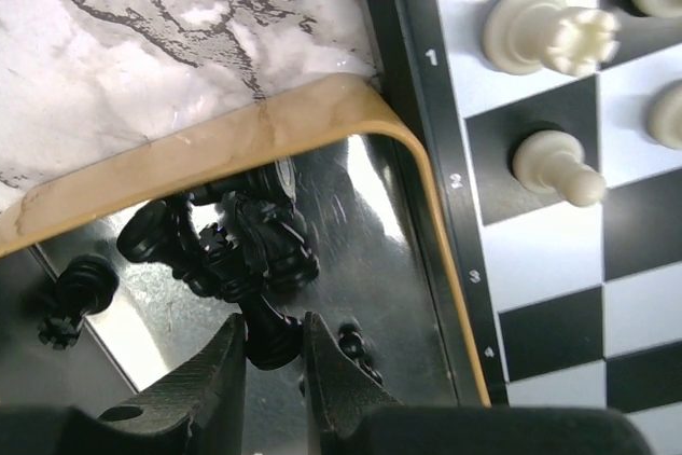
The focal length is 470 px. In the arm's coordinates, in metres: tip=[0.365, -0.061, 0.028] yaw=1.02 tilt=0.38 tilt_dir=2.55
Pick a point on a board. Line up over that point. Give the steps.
Board: pixel (607, 285)
Going straight down, the gripper lands at: (275, 323)
Offset right in the picture ≈ 0.101 m
Offset up in the picture ≈ 0.016 m
Picture right, in the arm's axes = (cos(yaw), sin(yaw)) = (cos(1.02), sin(1.02)) = (0.523, 0.852)
Picture up, in the arm's axes = (-sin(yaw), cos(yaw)) = (-0.852, 0.523)
Move = offset right × picture right + offset up × picture up = 0.101 × (0.523, 0.852) + 0.016 × (-0.852, 0.523) = (0.039, 0.094) m
Goal = tip + move = (0.365, -0.061) + (0.039, 0.094) = (0.404, 0.033) m
Distance to move = √(0.039² + 0.094²) = 0.102 m
Lined up before moving (within 0.02 m)? 0.102 ≥ 0.02, so no
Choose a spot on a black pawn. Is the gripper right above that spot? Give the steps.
Black pawn: pixel (86, 286)
Going straight down, the gripper lands at: (275, 323)
Offset right in the picture ≈ -0.058 m
Offset up in the picture ≈ 0.012 m
Picture right, in the arm's axes = (cos(yaw), sin(yaw)) = (cos(1.02), sin(1.02)) = (0.523, 0.852)
Picture up, in the arm's axes = (-sin(yaw), cos(yaw)) = (-0.852, 0.523)
Move = offset right × picture right + offset up × picture up = -0.058 × (0.523, 0.852) + 0.012 × (-0.852, 0.523) = (-0.041, -0.043) m
Goal = tip + move = (0.365, -0.061) + (-0.041, -0.043) = (0.324, -0.104) m
Distance to move = √((-0.041)² + (-0.043)²) = 0.059 m
Lined up (within 0.02 m)? 0.059 ≥ 0.02, so no
